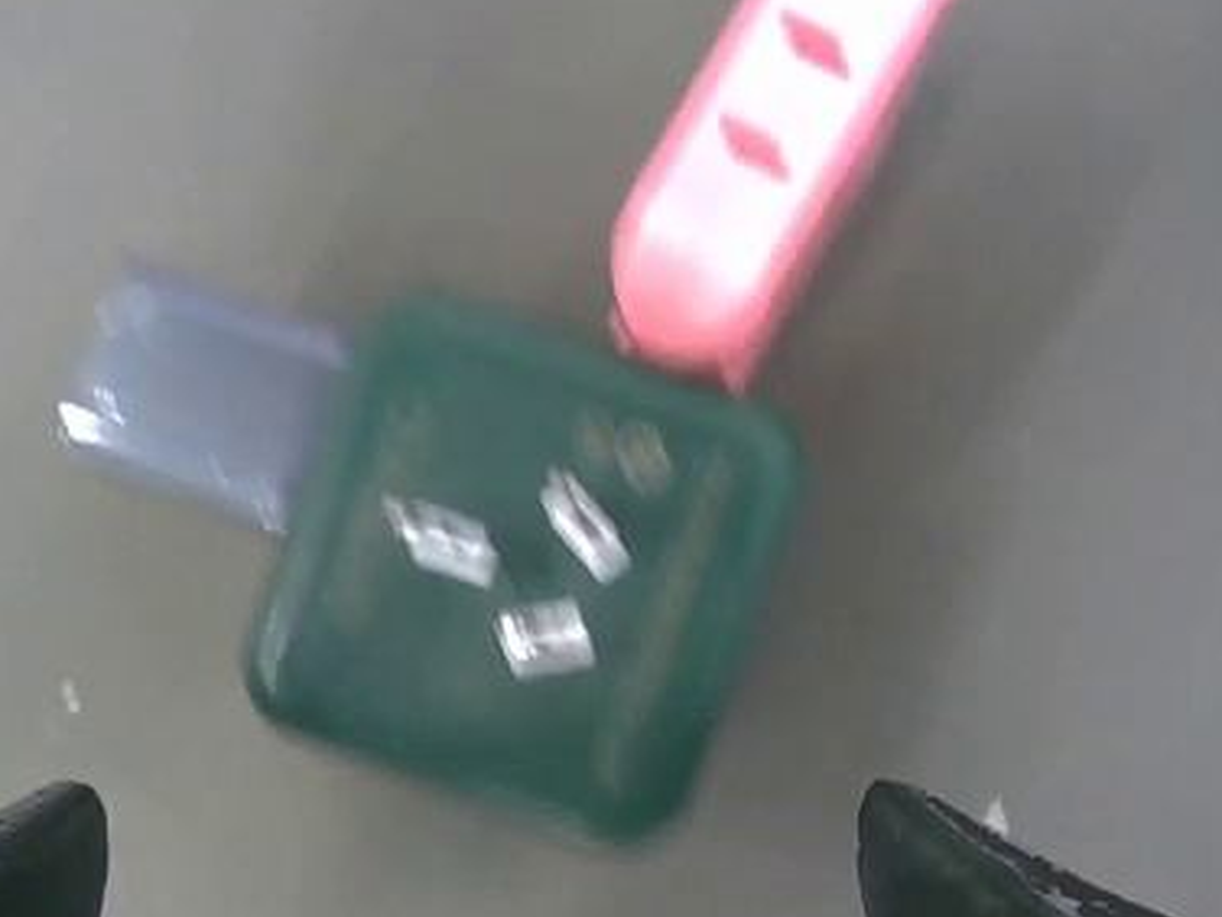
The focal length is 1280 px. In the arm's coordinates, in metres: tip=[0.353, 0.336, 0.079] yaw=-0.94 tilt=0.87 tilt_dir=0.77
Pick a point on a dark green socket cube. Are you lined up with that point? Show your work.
Dark green socket cube: pixel (511, 619)
Where the gripper would land if lowered vertically: (478, 817)
Gap right in the picture ≈ 0.004 m
Gap up in the picture ≈ 0.023 m
Picture right, in the arm's axes = (cos(yaw), sin(yaw)) = (cos(-0.94), sin(-0.94)) = (0.590, -0.808)
Picture up, in the arm's axes = (-sin(yaw), cos(yaw)) = (0.808, 0.590)
Move = gap right · picture right + gap up · picture up = 0.004 · (0.590, -0.808) + 0.023 · (0.808, 0.590) = (0.021, 0.010) m
Target = tip + move = (0.353, 0.336) + (0.021, 0.010) = (0.374, 0.346) m
Distance to move = √(0.021² + 0.010²) = 0.023 m
Lined up (within 0.02 m)? 0.023 ≥ 0.02, so no
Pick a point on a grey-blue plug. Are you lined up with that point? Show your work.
Grey-blue plug: pixel (186, 391)
Where the gripper would land if lowered vertically: (478, 817)
Gap right in the picture ≈ -0.039 m
Gap up in the picture ≈ 0.052 m
Picture right, in the arm's axes = (cos(yaw), sin(yaw)) = (cos(-0.94), sin(-0.94)) = (0.590, -0.808)
Picture up, in the arm's axes = (-sin(yaw), cos(yaw)) = (0.808, 0.590)
Move = gap right · picture right + gap up · picture up = -0.039 · (0.590, -0.808) + 0.052 · (0.808, 0.590) = (0.019, 0.062) m
Target = tip + move = (0.353, 0.336) + (0.019, 0.062) = (0.372, 0.398) m
Distance to move = √(0.019² + 0.062²) = 0.065 m
Lined up (within 0.02 m)? 0.065 ≥ 0.02, so no
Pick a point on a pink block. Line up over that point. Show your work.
Pink block: pixel (788, 115)
Where the gripper would land if lowered vertically: (478, 817)
Gap right in the picture ≈ 0.034 m
Gap up in the picture ≈ 0.077 m
Picture right, in the arm's axes = (cos(yaw), sin(yaw)) = (cos(-0.94), sin(-0.94)) = (0.590, -0.808)
Picture up, in the arm's axes = (-sin(yaw), cos(yaw)) = (0.808, 0.590)
Move = gap right · picture right + gap up · picture up = 0.034 · (0.590, -0.808) + 0.077 · (0.808, 0.590) = (0.082, 0.018) m
Target = tip + move = (0.353, 0.336) + (0.082, 0.018) = (0.435, 0.354) m
Distance to move = √(0.082² + 0.018²) = 0.084 m
Already lined up (within 0.02 m)? 0.084 ≥ 0.02, so no
